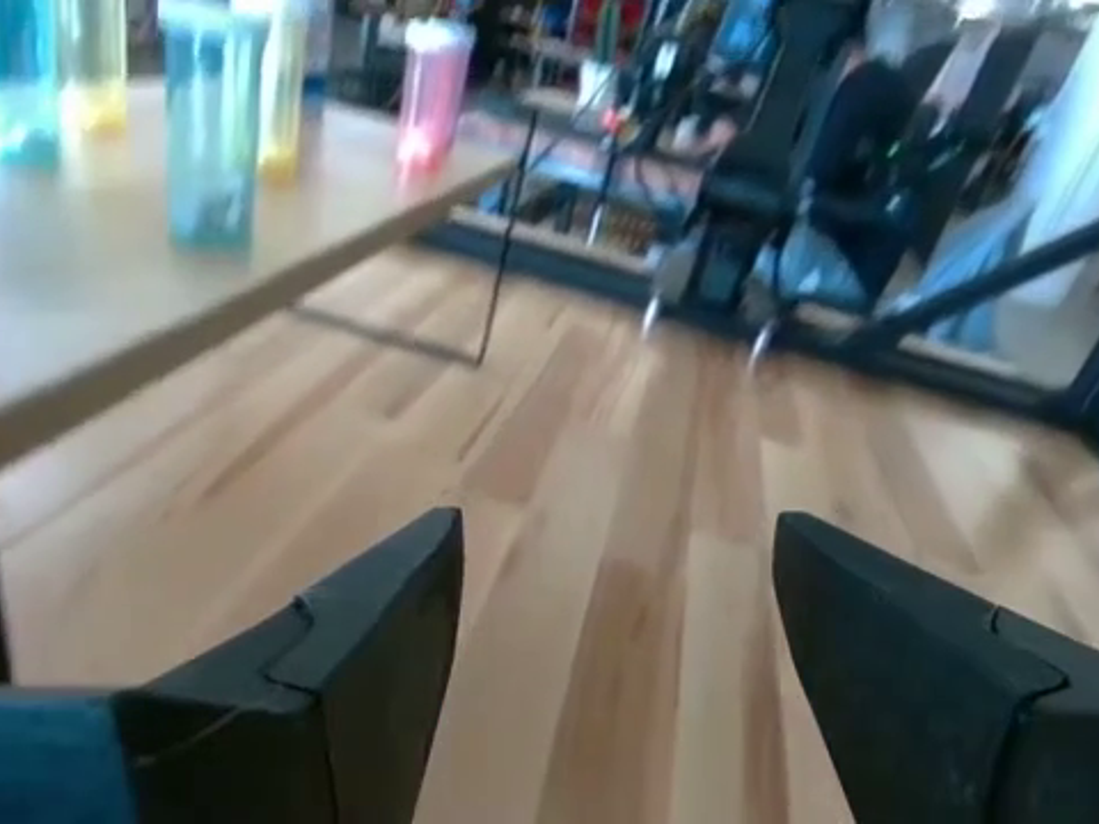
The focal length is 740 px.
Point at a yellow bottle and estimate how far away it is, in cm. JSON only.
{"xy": [85, 111], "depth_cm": 29.2}
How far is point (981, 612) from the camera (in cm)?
7.4
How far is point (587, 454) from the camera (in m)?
0.453
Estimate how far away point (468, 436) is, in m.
0.440
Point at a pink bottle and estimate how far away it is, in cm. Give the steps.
Location: (436, 37)
Edge pixels: (403, 92), (460, 96)
Apparent size = √((460 − 403)² + (96 − 92)²) = 57 px
Actual size ≈ 2.7 cm
Distance from the camera = focal length × actual size / apparent size = 740 × 2.7 / 57 = 35.1 cm
